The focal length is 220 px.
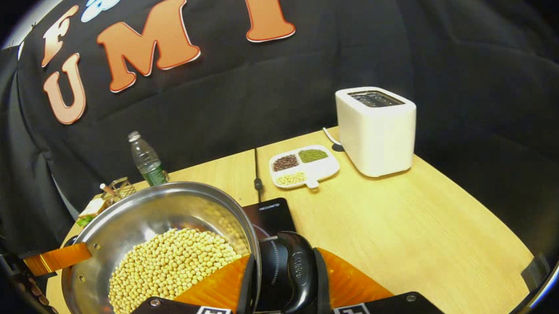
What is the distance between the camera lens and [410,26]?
0.52 metres

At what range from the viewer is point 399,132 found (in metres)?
0.31

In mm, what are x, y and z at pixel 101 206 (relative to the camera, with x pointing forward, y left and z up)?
(474, 567, -176)

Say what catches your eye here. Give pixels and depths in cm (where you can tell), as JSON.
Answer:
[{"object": "black cable", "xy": [256, 169]}, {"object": "pot", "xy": [140, 221], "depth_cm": 22.8}, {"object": "white toaster", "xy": [376, 130], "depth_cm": 31.6}]

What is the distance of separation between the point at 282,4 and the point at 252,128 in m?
0.49

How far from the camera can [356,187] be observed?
37.7 cm

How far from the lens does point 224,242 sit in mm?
206

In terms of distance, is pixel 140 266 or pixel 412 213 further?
pixel 412 213

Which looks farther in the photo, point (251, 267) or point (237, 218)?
point (237, 218)

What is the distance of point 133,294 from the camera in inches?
5.49

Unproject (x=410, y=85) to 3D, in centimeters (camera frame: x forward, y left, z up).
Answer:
(66.7, -51.5, 32.3)

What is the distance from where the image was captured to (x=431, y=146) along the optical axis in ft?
2.18

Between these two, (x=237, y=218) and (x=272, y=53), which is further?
(x=272, y=53)

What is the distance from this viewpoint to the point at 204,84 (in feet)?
1.93

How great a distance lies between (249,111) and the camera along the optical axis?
2.157ft

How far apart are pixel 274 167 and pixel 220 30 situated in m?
0.49

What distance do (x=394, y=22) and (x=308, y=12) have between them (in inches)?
13.18

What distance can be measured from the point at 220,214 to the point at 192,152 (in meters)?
0.55
